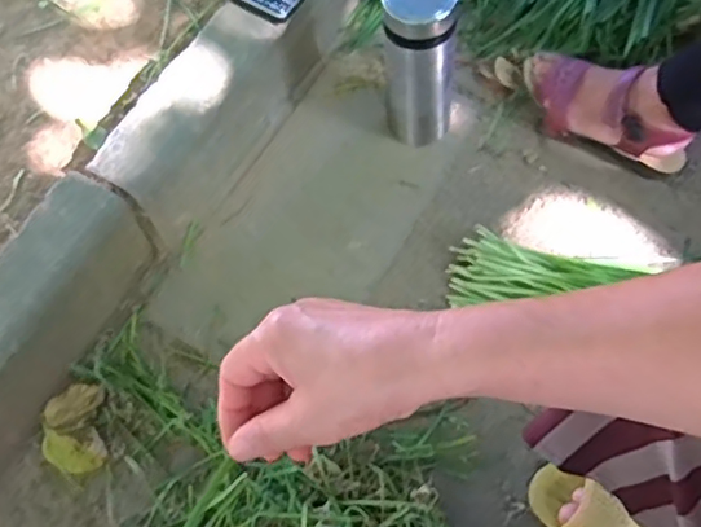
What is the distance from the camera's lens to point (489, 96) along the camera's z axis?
98.9 cm

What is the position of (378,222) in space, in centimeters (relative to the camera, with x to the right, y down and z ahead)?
(3.5, -5.3, 92.2)

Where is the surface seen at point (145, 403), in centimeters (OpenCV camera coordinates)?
(-23.5, 15.9, 81.8)

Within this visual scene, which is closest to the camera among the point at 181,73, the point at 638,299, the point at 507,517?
the point at 638,299

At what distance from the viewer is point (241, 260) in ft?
3.003

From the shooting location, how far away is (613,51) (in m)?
0.979

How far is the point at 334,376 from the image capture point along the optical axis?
34.5cm

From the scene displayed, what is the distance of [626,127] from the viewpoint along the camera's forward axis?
2.923ft

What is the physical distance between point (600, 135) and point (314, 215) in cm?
37.7

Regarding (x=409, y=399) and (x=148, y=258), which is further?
(x=148, y=258)

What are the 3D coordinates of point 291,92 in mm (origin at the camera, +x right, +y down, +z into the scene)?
(-84, -243, 1013)

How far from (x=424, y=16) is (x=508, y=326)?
21.74 inches

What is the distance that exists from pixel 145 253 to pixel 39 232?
13.8cm

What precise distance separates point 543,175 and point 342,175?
0.866 ft

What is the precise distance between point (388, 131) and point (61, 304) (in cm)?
47.8

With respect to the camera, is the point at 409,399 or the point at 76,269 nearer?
the point at 409,399

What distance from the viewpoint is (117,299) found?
86.8 centimetres

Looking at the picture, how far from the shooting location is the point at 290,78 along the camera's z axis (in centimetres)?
100.2

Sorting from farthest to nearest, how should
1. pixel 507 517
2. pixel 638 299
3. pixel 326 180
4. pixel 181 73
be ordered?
pixel 326 180 → pixel 181 73 → pixel 507 517 → pixel 638 299

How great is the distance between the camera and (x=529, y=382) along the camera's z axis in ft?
1.107

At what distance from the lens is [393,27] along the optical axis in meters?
0.801

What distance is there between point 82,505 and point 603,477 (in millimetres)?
541

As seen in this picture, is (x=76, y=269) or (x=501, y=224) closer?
(x=76, y=269)
